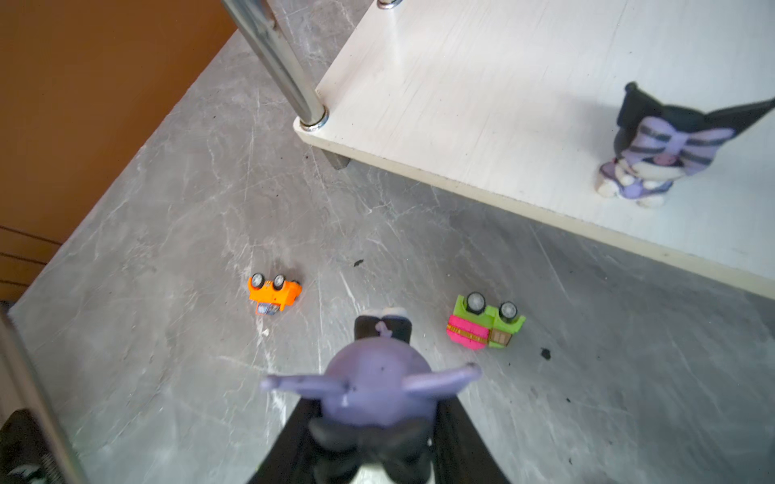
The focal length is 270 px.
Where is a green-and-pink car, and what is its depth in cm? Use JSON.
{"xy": [485, 322], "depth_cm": 19.4}
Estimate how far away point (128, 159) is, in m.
0.473
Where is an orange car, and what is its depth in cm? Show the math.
Pixel: (275, 292)
Edge pixels: (249, 294), (300, 294)
Apparent size = 300 - 249 = 51 px
Physical size ≈ 4.6 cm
Distance = focal length × physical size / apparent size = 270 × 4.6 / 51 = 24.4 cm
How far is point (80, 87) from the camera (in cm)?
40.3
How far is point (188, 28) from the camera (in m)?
0.482
